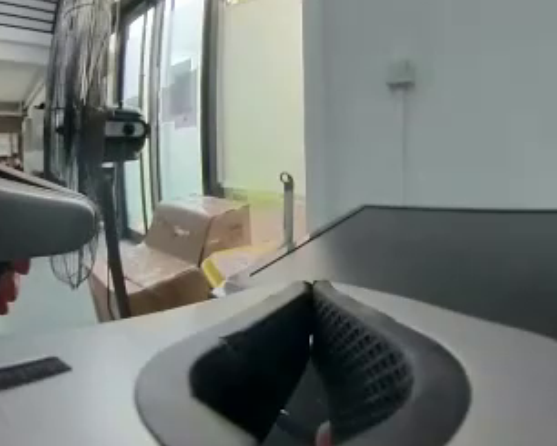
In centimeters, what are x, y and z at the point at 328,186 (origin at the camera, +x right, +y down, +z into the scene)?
(19.6, -13.9, 106.7)

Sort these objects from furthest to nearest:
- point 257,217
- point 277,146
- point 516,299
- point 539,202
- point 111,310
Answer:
1. point 257,217
2. point 277,146
3. point 111,310
4. point 539,202
5. point 516,299

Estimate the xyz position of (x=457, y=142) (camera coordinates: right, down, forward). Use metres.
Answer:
(0.581, -0.233, 0.751)

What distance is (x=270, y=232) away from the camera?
1.710 meters

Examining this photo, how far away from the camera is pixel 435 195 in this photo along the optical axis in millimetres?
846

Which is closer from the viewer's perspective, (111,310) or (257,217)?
(111,310)

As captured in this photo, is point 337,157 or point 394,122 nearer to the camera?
point 394,122

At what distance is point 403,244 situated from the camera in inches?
17.39

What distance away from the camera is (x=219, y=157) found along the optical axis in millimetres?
1880

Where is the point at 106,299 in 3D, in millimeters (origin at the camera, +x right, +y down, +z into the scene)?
(-803, 392, 1255)

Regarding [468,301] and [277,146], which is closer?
[468,301]

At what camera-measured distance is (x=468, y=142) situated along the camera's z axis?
2.399ft

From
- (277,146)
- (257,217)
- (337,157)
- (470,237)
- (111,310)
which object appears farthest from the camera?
(257,217)

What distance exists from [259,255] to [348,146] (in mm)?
588

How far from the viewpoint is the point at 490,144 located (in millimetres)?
690

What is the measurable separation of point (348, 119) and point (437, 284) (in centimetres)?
80.8

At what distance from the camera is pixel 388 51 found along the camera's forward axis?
0.789 meters

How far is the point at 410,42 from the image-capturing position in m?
0.734

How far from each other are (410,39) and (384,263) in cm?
81.8

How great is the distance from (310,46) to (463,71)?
0.599 metres

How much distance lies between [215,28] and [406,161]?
1.629m

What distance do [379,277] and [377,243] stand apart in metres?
0.132

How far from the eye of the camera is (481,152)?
71.5 cm
